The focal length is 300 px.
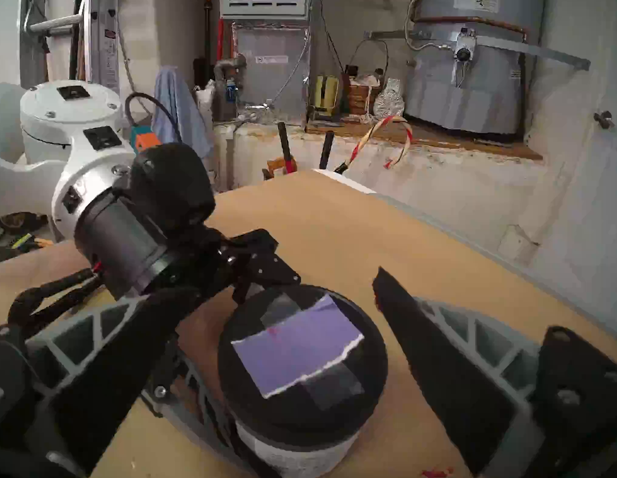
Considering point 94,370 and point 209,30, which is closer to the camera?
point 94,370

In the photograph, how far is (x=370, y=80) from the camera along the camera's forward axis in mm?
1401

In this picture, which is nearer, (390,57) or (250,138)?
(250,138)

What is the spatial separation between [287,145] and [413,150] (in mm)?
559

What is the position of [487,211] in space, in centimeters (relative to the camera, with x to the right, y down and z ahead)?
(88.7, -12.7, 143.0)

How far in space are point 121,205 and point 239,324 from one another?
3.84 inches

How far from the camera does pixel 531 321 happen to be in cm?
24.7

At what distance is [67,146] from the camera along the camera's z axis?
168 millimetres

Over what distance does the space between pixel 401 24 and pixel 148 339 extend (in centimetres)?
199.5

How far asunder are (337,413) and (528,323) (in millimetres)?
231

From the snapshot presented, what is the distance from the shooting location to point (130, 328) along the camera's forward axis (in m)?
0.076

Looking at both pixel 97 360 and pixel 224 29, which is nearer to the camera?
pixel 97 360

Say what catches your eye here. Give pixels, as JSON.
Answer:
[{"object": "lavender swatch", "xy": [297, 347]}]

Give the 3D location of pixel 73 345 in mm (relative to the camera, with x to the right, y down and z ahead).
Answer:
(-60, 29, 67)

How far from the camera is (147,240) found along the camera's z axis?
14.7cm

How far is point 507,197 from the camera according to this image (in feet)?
4.538

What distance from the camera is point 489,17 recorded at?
1032 mm

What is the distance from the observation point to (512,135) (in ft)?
4.675
